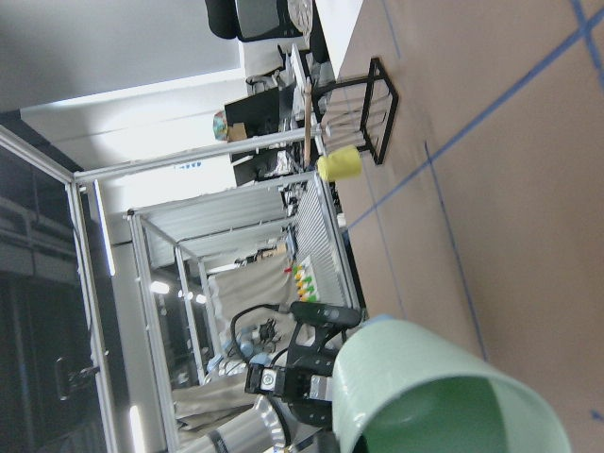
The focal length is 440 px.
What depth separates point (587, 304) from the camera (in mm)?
497

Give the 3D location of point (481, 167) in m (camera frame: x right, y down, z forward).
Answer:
(0.265, -0.085, 0.647)

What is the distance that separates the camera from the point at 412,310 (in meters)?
1.08

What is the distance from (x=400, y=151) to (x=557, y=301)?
482mm

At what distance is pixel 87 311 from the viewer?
141.7 cm

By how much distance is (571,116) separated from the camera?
458 mm

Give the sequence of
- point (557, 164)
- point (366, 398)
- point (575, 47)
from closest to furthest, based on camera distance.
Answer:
point (366, 398), point (575, 47), point (557, 164)

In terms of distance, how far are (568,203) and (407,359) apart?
1.385ft

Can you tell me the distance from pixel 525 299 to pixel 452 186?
22.5 centimetres

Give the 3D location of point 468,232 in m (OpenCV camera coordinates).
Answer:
(0.276, 0.013, 0.729)

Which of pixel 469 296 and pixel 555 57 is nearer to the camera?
pixel 555 57

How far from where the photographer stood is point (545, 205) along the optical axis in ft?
1.74

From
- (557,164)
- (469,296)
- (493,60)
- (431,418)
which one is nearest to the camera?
(431,418)

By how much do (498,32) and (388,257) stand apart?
725 millimetres

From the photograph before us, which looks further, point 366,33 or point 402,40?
point 366,33

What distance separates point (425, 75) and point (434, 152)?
133 millimetres

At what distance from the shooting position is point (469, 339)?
0.81 m

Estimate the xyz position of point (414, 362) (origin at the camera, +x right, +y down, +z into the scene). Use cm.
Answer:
(4.1, 5.0, 16.0)

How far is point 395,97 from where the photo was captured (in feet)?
2.93

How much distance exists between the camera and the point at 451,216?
2.550 feet

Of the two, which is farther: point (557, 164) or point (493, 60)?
point (493, 60)

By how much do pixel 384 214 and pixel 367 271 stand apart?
0.35m

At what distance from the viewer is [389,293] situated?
1254mm
